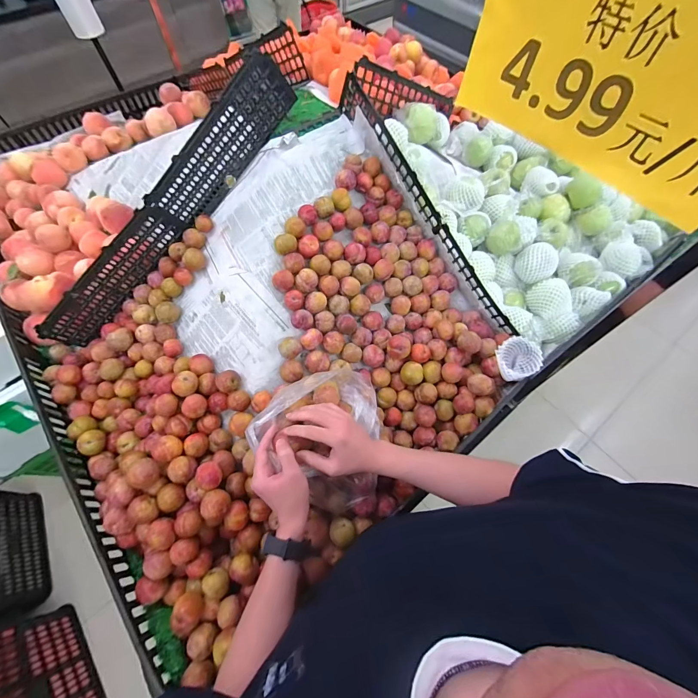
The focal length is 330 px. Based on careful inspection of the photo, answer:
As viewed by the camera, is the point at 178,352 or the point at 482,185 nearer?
the point at 178,352

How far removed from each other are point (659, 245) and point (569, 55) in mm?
775

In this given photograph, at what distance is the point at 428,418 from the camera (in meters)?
0.663

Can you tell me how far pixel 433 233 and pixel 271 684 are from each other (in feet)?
2.452

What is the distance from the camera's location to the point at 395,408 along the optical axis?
692mm

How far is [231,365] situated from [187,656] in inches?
18.50

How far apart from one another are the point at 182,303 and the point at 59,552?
1432 millimetres

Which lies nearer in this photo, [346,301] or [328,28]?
[346,301]

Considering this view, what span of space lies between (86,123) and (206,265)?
899 mm

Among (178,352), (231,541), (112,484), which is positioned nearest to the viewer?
(112,484)

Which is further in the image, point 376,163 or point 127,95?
point 127,95

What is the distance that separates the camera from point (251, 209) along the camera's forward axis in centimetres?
71.6

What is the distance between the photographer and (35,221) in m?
0.869

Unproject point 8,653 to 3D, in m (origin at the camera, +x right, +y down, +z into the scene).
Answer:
(-1.011, 0.905, 0.972)

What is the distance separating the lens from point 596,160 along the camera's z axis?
13.08 inches

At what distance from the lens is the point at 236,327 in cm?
68.1

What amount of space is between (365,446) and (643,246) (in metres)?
0.894

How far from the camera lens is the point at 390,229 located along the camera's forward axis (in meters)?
0.725

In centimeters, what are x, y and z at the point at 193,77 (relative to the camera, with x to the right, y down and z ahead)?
(-54.4, -94.7, 114.2)

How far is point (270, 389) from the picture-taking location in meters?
0.653

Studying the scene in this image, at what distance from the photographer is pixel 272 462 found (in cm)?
48.8

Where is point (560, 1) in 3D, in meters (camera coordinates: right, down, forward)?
(0.191, -0.313, 0.295)

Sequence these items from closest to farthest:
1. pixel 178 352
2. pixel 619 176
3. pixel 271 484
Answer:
pixel 619 176 → pixel 271 484 → pixel 178 352
